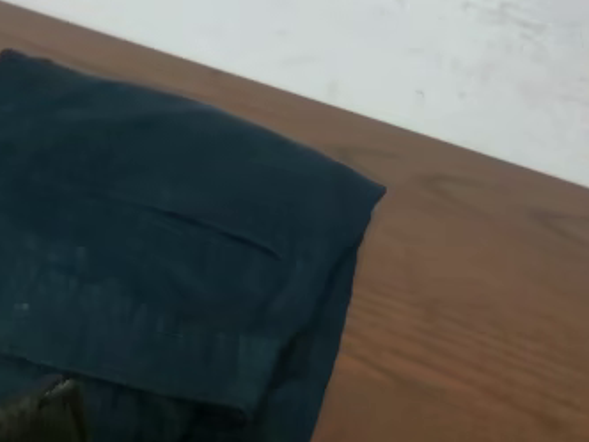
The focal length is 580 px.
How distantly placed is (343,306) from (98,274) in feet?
0.48

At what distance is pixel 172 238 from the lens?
0.31 metres

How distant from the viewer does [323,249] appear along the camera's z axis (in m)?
0.34

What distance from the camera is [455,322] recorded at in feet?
1.22

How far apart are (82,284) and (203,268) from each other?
57 mm

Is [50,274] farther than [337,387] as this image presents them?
No

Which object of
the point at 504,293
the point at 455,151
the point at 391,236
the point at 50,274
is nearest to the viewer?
the point at 50,274

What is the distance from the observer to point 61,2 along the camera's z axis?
0.60 m

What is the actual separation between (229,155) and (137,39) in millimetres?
306

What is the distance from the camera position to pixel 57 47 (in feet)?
1.85

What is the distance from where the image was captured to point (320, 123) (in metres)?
0.56

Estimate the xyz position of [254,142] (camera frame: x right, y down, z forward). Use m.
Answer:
(-0.026, -0.053, 0.391)

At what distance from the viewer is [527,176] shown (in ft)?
1.90

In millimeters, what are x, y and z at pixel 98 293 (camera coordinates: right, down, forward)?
(-89, 33, 276)

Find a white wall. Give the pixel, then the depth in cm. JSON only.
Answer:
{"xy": [584, 20], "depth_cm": 50.3}

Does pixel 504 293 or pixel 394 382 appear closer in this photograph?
pixel 394 382

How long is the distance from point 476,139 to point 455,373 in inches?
12.71

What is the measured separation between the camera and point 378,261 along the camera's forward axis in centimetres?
40.6
